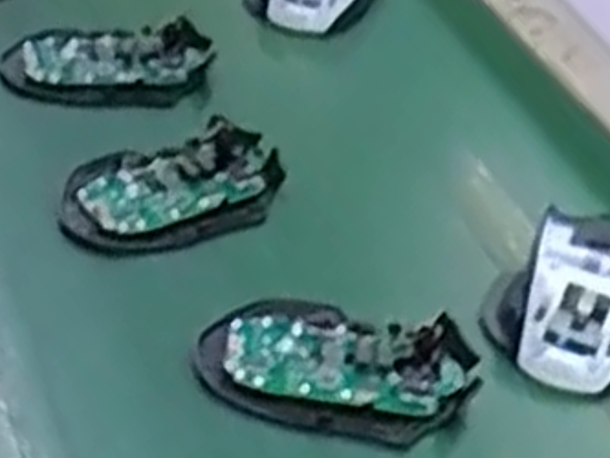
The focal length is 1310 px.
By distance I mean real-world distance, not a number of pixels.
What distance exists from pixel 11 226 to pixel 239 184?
0.115 metres

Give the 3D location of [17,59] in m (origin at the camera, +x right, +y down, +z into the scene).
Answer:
(-0.158, -0.093, 0.711)

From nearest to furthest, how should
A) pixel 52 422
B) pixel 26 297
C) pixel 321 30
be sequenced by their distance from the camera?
pixel 52 422 → pixel 26 297 → pixel 321 30

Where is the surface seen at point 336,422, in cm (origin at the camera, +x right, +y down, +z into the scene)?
(1.2, 7.9, 54.3)

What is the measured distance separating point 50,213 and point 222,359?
0.135 metres

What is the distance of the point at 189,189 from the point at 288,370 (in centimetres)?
12.9

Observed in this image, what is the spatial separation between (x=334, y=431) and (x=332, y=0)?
1.151 feet

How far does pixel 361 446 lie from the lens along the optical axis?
0.537m

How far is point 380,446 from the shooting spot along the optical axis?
0.539 meters

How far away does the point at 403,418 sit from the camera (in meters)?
0.550

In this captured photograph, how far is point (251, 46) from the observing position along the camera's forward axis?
0.778 m

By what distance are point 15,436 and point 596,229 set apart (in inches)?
11.08

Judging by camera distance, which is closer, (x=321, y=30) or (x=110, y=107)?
(x=110, y=107)

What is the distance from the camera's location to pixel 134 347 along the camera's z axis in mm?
567

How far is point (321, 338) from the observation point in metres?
0.570

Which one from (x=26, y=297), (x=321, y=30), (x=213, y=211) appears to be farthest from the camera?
(x=321, y=30)

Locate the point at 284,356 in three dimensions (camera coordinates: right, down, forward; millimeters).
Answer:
(-9, 54, 560)

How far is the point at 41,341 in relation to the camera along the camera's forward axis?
562mm

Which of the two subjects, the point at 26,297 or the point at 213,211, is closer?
the point at 26,297

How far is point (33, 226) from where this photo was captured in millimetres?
628

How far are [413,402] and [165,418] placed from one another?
103mm

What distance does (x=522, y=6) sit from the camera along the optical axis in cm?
86.1
